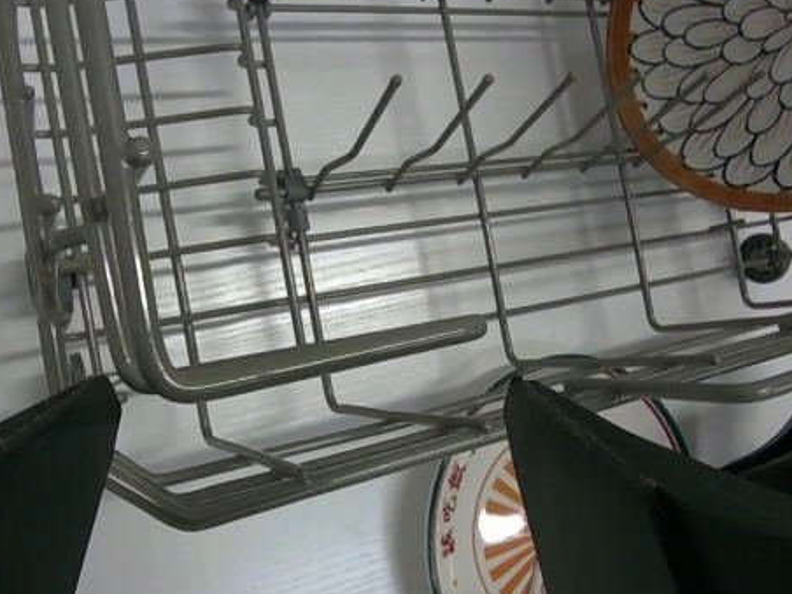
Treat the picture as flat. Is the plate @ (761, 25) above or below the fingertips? above
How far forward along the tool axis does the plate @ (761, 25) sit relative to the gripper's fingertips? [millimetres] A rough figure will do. 301
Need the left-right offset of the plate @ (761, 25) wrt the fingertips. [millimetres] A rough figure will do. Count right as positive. 258
